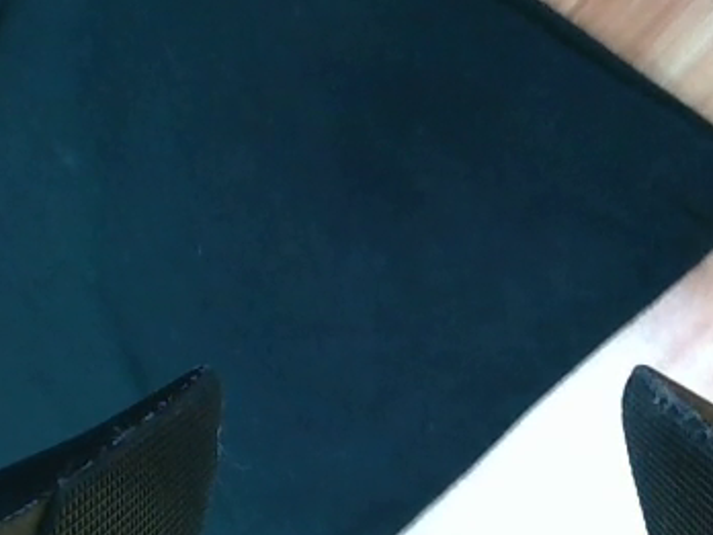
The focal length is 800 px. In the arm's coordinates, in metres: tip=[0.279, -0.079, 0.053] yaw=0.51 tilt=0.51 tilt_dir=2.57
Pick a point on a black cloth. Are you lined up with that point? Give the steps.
Black cloth: pixel (154, 101)
Where the gripper would land: (466, 313)
Offset right in the picture: about -0.072 m
Offset up in the picture: about 0.045 m
Picture right, in the arm's axes = (cos(yaw), sin(yaw)) = (cos(0.51), sin(0.51)) = (0.873, 0.488)
Picture up, in the arm's axes = (-sin(yaw), cos(yaw)) = (-0.488, 0.873)
Move = offset right * picture right + offset up * picture up = -0.072 * (0.873, 0.488) + 0.045 * (-0.488, 0.873) = (-0.085, 0.004) m
Target = tip + move = (0.279, -0.079) + (-0.085, 0.004) = (0.194, -0.075) m
Length of the move = sqrt((-0.085)^2 + 0.004^2) = 0.085 m
Lined up (within 0.02 m)? 0.085 >= 0.02, so no
